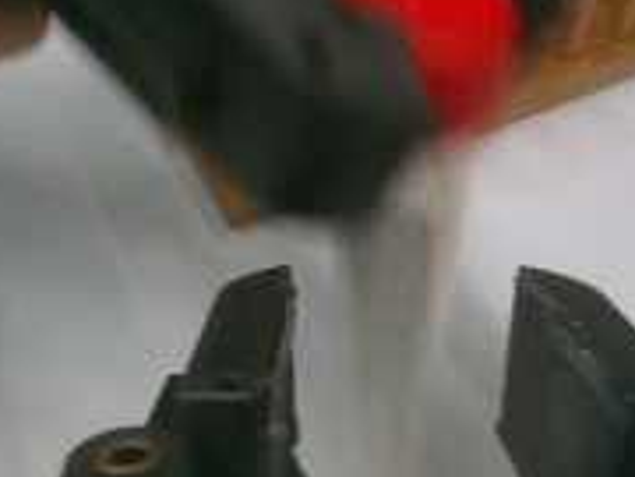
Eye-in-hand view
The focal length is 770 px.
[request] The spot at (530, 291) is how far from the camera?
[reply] 10.0 cm from the camera.
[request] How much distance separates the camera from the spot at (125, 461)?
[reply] 7.0 cm or so.
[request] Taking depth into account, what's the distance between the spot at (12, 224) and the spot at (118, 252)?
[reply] roughly 4.6 cm
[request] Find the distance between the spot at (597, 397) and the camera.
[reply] I'd estimate 7.6 cm.
